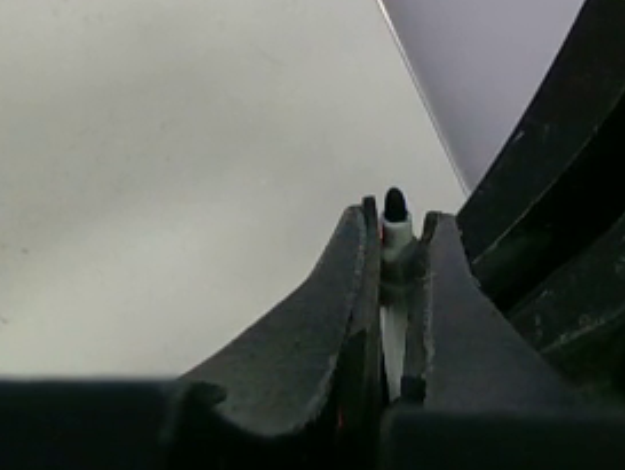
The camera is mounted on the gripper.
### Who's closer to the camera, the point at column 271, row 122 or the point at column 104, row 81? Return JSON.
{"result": "point at column 104, row 81"}

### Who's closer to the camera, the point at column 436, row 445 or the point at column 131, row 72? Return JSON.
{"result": "point at column 436, row 445"}

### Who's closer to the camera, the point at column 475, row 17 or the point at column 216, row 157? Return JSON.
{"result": "point at column 216, row 157"}

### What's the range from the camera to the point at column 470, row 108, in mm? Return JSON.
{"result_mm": 793}

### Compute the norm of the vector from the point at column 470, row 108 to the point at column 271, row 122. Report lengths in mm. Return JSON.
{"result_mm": 257}

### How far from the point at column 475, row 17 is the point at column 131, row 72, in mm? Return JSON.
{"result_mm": 352}

